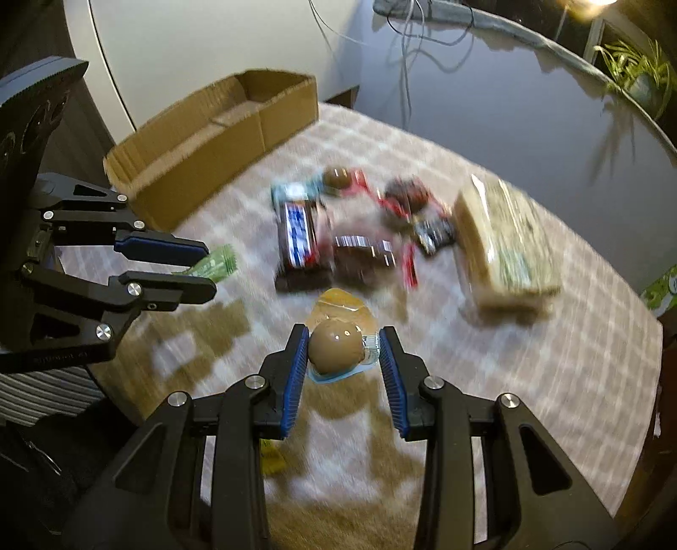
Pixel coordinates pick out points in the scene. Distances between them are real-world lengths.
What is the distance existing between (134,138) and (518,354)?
48.6 cm

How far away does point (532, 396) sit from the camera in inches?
5.51

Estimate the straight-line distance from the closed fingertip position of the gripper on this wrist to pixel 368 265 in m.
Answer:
0.061

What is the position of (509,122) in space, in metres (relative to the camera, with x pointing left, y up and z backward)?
(-0.415, 0.356, -0.466)

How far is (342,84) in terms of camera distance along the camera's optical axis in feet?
2.002

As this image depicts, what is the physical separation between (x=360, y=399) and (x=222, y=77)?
0.522 metres

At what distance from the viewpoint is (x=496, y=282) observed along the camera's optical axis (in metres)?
0.157

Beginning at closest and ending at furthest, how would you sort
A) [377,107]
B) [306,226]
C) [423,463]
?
1. [423,463]
2. [306,226]
3. [377,107]

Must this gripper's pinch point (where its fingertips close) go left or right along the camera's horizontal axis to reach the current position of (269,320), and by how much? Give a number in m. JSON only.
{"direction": "left", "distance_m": 0.051}

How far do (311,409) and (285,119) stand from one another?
286 mm

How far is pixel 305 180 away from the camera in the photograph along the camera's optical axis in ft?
0.814

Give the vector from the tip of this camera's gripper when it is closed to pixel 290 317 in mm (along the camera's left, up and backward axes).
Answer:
(36, 2, -49)

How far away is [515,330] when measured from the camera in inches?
6.63

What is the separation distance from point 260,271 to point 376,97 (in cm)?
72.4

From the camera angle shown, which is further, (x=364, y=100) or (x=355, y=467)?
(x=364, y=100)

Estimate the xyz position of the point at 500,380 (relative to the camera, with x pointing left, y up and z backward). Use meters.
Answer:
(-0.116, -0.082, -0.150)

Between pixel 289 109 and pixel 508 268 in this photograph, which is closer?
pixel 508 268

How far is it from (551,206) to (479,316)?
0.626 meters

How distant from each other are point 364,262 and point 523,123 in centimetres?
60.9

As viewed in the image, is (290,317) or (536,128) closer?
(290,317)

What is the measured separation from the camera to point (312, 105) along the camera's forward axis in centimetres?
28.3

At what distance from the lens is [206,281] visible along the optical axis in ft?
0.414

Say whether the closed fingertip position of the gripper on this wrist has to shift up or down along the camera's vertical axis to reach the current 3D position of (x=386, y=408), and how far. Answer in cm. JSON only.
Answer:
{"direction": "down", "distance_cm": 5.2}

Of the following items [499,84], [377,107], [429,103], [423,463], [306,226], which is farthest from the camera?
[377,107]

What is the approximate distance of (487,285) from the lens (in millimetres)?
161

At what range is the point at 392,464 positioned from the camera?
12.6 centimetres

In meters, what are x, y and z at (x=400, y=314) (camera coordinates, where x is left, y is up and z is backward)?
(-0.043, -0.034, -0.179)
